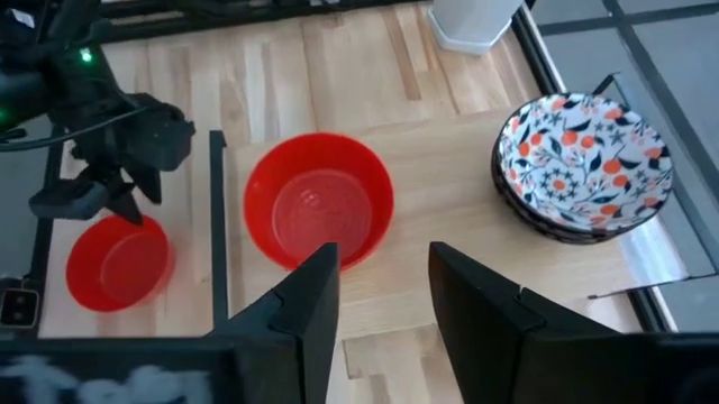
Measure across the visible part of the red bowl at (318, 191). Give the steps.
True size ≈ 11.9 cm
Edge pixels: (244, 202), (392, 199)
Apparent size = √((392 - 244)² + (202 - 199)²) = 148 px
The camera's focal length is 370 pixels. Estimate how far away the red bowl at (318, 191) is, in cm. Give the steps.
Depth = focal length × true size / apparent size = 370 × 11.9 / 148 = 29.8 cm
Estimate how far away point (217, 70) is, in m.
0.574
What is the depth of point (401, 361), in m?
0.428
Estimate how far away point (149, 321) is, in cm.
44.1
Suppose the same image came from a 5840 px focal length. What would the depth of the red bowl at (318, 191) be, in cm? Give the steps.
Depth = focal length × true size / apparent size = 5840 × 11.9 / 148 = 469.6 cm
